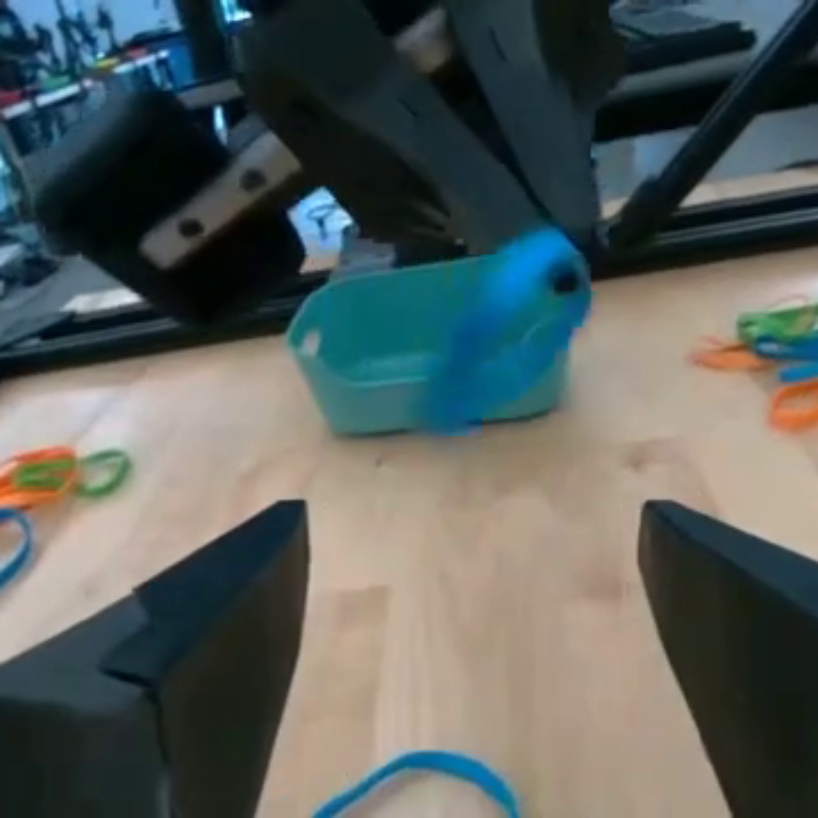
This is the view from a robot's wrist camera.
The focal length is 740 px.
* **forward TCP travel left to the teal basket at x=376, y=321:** 35.3 cm
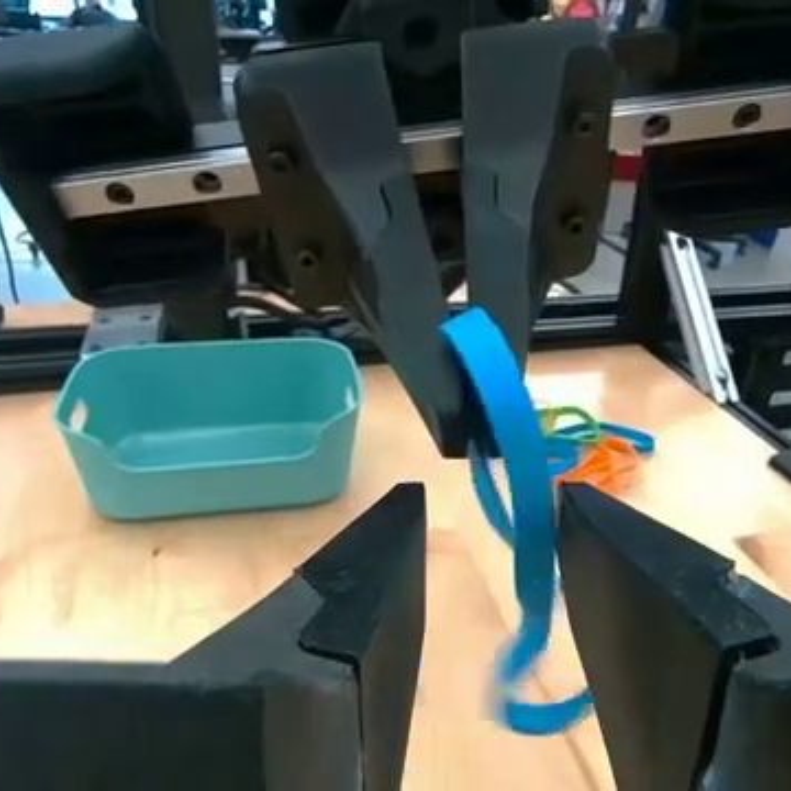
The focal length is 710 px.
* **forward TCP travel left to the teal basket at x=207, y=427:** 30.8 cm
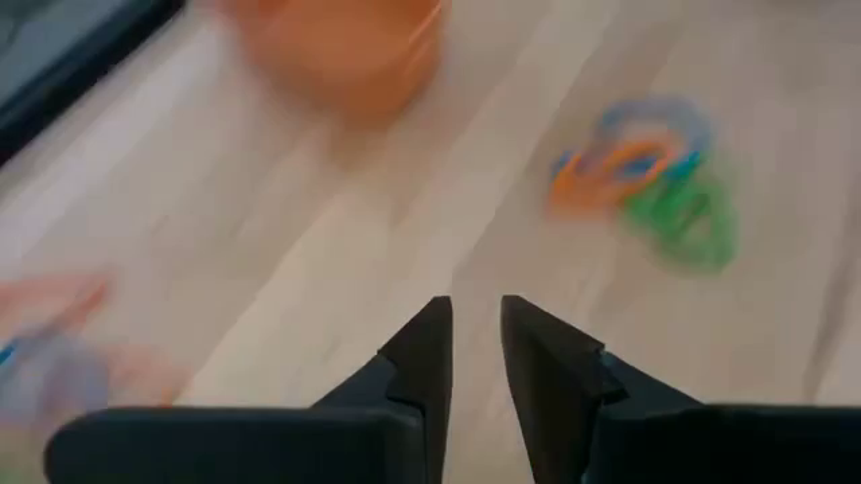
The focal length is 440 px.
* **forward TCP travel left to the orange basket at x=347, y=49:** 25.6 cm
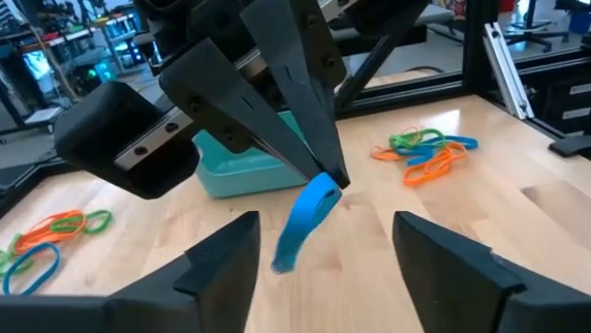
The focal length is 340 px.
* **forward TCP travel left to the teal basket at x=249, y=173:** 25.6 cm
